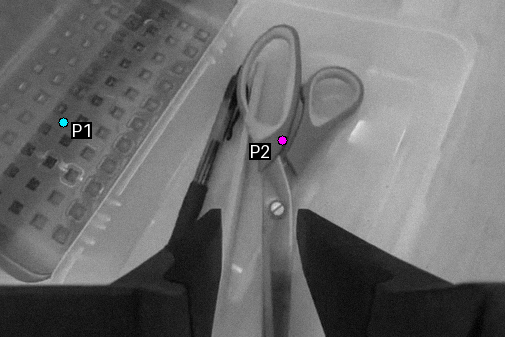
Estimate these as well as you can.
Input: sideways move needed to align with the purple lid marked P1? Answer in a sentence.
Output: In the left-right direction, the purple lid marked P1 is displaced from the claw by 4.9 inches to the left.
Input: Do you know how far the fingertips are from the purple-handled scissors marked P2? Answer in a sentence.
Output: From the fingertips, the distance to the purple-handled scissors marked P2 comes to 2.8 inches.
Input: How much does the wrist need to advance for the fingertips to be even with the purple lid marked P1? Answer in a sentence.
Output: In the pointing direction, the distance still to close between the jaws and the purple lid marked P1 is 4.1 inches.
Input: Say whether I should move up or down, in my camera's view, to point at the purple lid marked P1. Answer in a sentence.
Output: In the gripper's camera frame, the direction toward the purple lid marked P1 is up.
